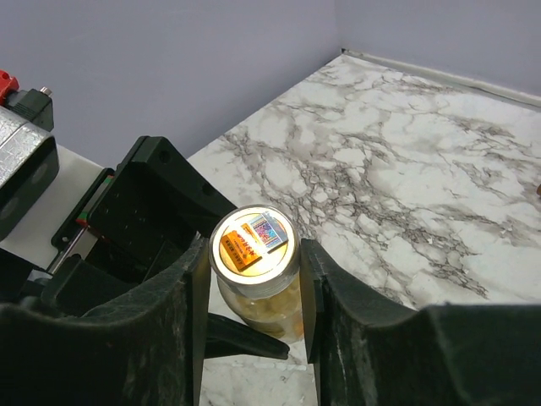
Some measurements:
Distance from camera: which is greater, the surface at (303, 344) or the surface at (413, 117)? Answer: The surface at (413, 117)
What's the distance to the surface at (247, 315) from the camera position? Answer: 6.3 inches
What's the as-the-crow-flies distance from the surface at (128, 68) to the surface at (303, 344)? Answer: 20.8 inches
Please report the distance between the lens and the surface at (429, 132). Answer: 21.7 inches
